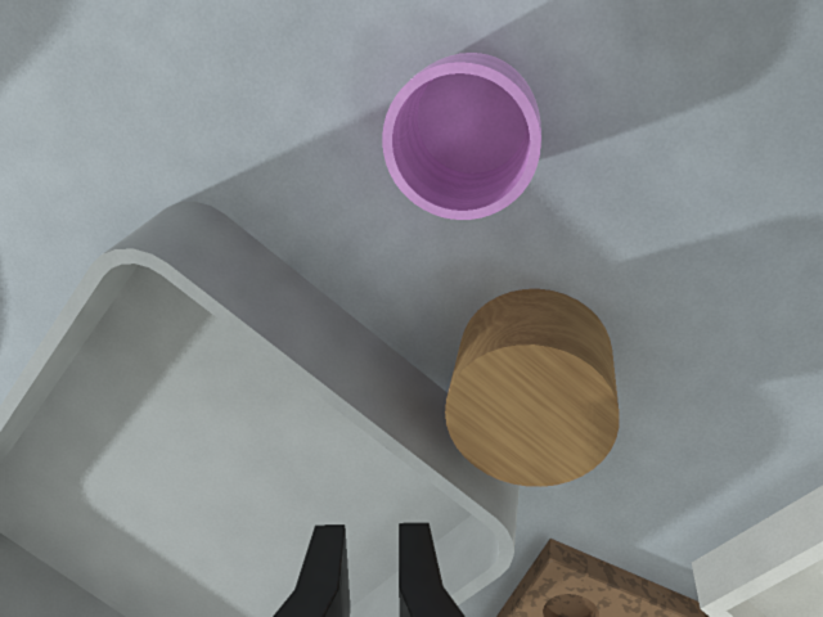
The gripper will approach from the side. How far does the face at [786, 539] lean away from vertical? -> 0°
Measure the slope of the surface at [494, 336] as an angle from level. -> 90°
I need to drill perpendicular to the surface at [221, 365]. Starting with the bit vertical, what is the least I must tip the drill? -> 0°
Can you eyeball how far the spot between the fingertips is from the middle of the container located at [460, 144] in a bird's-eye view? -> 9 cm
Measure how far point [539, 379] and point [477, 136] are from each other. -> 6 cm
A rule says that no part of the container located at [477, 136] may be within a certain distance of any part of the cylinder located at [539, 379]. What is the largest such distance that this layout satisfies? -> 3 cm
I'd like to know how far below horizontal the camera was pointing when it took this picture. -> 61°
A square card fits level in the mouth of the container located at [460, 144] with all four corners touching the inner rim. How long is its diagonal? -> 3 cm
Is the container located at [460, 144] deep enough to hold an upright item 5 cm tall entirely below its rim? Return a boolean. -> false
